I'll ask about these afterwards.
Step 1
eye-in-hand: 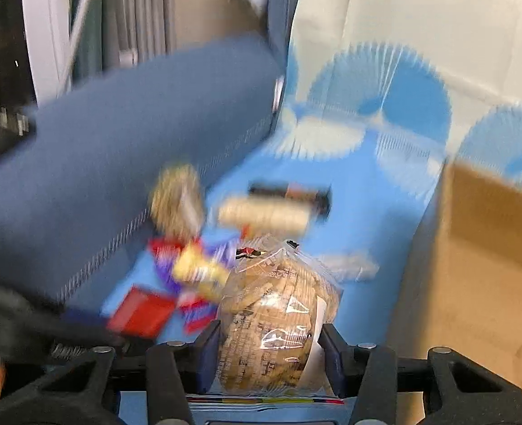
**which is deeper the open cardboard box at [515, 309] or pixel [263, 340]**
The open cardboard box at [515, 309]

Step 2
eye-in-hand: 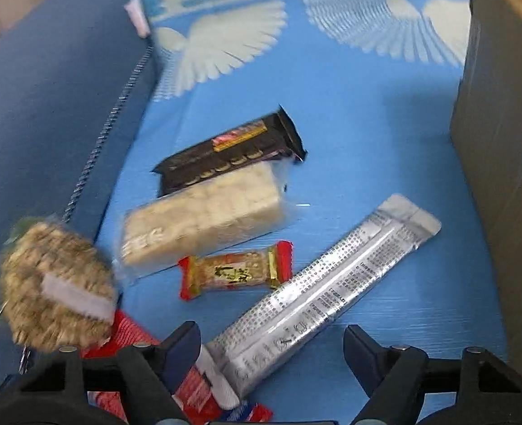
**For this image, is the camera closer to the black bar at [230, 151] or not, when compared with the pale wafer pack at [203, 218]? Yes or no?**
No

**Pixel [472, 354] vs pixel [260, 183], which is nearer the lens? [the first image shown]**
Pixel [472, 354]

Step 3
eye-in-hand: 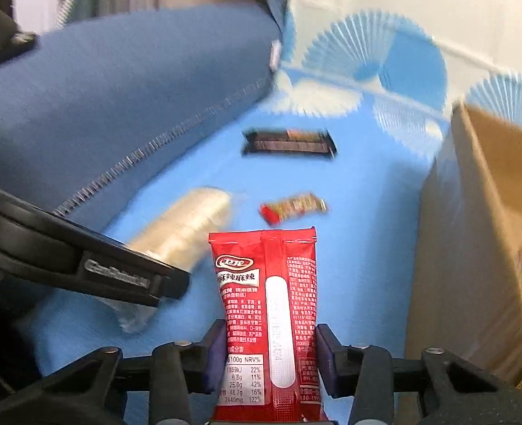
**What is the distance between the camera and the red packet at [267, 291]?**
15.2 cm

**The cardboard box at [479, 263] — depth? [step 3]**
15.0 cm

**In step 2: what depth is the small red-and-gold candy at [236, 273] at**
19.4 cm

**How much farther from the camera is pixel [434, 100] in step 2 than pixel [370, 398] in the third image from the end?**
18.7 cm

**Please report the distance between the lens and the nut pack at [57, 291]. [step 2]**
16.4 cm

